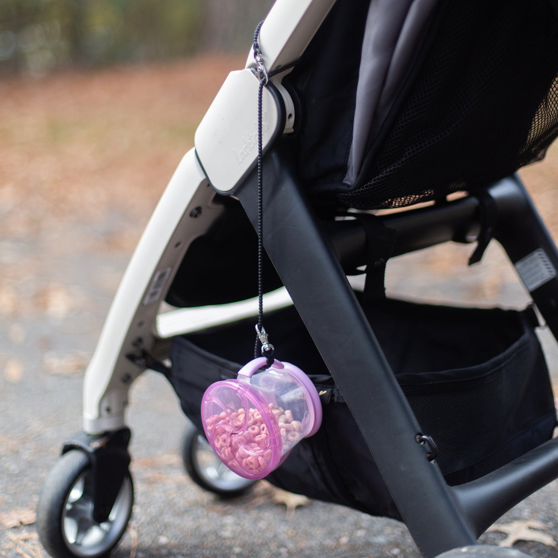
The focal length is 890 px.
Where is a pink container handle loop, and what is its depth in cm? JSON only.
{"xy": [257, 366], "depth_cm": 79.4}
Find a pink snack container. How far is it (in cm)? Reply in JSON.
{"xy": [259, 417], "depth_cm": 78.6}
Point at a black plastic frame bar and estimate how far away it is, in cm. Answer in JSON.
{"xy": [408, 230], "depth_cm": 95.0}
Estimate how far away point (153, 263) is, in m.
0.937
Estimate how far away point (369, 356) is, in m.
0.771
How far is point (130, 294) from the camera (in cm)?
96.1
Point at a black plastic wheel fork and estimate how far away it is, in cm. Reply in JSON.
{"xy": [104, 466], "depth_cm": 99.7}
